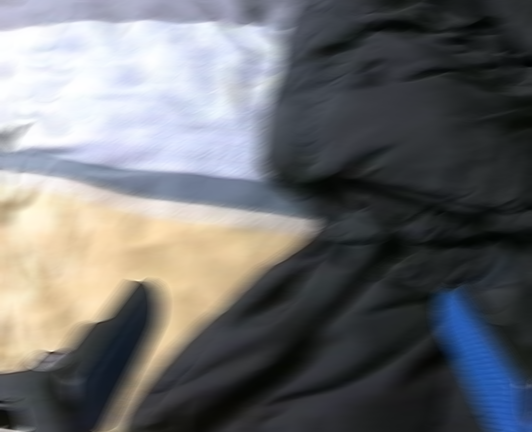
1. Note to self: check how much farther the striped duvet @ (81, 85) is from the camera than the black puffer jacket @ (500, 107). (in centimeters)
14.4
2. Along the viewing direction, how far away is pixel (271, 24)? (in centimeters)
33.6
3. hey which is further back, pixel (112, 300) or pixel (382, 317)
pixel (112, 300)
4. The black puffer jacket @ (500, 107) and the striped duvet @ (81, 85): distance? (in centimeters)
35.4
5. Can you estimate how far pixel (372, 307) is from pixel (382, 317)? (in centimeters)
0.7
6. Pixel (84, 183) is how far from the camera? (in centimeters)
26.7
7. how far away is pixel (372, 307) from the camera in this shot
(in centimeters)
17.1
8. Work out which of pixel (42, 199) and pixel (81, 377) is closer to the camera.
pixel (81, 377)
